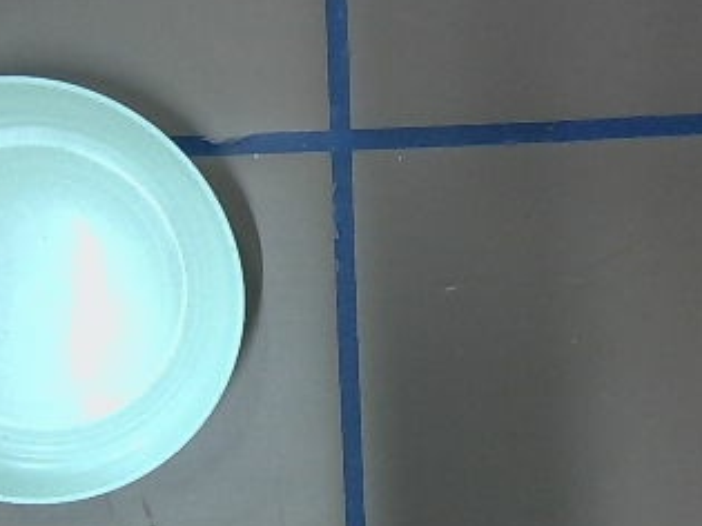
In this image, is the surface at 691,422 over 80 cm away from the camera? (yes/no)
no
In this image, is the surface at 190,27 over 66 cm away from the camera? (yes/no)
no
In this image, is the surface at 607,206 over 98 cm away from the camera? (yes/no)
no
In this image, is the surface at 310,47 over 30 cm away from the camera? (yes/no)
yes
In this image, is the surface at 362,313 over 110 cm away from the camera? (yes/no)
no
